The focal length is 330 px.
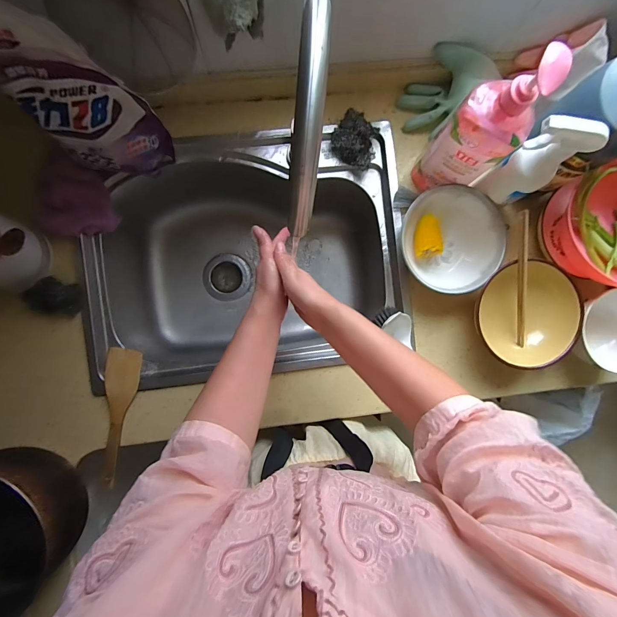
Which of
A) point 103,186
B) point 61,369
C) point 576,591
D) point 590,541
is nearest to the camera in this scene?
point 576,591

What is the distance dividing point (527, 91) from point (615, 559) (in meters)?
0.455

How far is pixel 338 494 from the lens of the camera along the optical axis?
27.5cm

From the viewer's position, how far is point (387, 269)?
62.1 cm

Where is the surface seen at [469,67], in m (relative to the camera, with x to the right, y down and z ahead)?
(0.257, -0.382, 0.554)

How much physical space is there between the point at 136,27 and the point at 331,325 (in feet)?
1.518

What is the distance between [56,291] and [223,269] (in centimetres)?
33.3

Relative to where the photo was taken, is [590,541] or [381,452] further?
[381,452]

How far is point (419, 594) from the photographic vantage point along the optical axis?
190 millimetres

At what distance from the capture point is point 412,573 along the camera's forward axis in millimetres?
202

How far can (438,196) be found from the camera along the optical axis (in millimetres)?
580

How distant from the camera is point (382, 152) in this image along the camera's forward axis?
2.010 feet

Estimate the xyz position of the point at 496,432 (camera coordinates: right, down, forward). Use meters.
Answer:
(0.167, 0.111, 0.285)

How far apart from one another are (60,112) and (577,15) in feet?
2.605

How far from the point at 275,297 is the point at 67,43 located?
1.122 feet

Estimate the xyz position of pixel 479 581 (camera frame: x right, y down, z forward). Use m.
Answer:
(0.104, 0.167, 0.189)

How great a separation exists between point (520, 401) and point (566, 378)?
249 millimetres

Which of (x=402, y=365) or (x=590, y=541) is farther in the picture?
(x=402, y=365)

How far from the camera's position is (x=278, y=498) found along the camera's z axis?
0.972 feet

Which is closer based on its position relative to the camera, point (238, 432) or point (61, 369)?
point (238, 432)

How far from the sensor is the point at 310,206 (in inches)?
12.20

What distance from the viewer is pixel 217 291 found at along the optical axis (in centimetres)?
78.2

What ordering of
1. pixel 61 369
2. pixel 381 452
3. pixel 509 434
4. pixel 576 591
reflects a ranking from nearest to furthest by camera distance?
pixel 576 591
pixel 509 434
pixel 381 452
pixel 61 369
